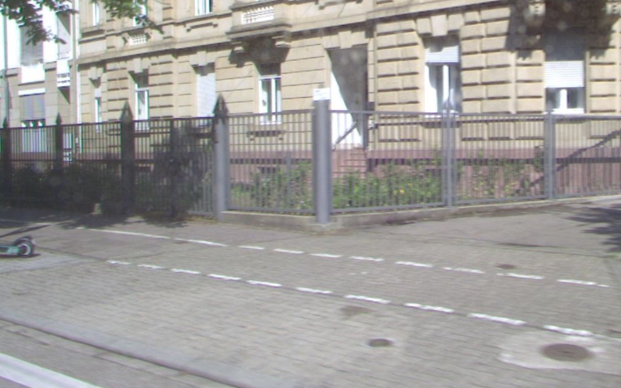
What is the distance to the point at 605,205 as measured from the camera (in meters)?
12.2

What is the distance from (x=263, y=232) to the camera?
10591 millimetres

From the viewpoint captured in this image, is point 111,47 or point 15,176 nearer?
point 15,176

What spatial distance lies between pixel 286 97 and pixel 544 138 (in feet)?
26.7

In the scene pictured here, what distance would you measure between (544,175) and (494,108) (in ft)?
7.45

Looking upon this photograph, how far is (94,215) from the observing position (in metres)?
13.9

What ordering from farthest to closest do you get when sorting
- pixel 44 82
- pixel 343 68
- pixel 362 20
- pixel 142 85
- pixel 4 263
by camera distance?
1. pixel 44 82
2. pixel 142 85
3. pixel 343 68
4. pixel 362 20
5. pixel 4 263

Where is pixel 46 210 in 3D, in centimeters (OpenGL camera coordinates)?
(-603, -34, -1539)

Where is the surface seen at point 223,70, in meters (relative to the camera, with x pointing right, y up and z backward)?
(-2.81, 3.93, -20.61)

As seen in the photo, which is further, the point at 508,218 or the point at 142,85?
the point at 142,85

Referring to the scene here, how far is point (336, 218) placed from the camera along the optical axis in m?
10.6

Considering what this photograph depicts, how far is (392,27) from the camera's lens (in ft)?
52.4

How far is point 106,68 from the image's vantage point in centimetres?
2490

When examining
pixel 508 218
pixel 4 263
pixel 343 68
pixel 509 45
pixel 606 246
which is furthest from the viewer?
pixel 343 68

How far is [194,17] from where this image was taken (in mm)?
21237

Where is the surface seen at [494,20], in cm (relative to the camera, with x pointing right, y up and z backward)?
(440, 402, -1404)

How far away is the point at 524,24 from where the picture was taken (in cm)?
1363

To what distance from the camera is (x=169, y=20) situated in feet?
72.3

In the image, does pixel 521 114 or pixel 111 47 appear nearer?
pixel 521 114

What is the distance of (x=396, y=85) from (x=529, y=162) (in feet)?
13.5

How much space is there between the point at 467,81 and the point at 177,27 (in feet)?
37.8

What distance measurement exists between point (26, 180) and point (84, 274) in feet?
32.3

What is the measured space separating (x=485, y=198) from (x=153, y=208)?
694cm
